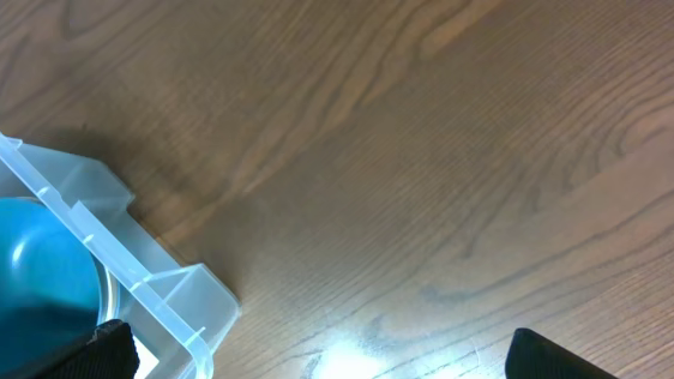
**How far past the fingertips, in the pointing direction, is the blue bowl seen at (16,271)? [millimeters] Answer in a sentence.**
In the gripper's forward direction, the gap from the tips to the blue bowl seen at (16,271) measures 269 mm.

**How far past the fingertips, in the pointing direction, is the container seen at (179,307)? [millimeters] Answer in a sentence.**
In the gripper's forward direction, the gap from the tips to the container seen at (179,307) measures 186 mm.

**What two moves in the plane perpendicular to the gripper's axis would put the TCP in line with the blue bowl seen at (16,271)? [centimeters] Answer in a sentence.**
To line the gripper up with the blue bowl seen at (16,271) in its own frame, it should move 31.7 cm to the left and 15.2 cm down.

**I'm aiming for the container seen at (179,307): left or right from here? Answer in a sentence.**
The container seen at (179,307) lies to the gripper's left.

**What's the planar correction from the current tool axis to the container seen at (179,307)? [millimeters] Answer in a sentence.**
Aligning the claw with the container seen at (179,307) in the gripper's own frame takes 113 mm to the left and 131 mm down.

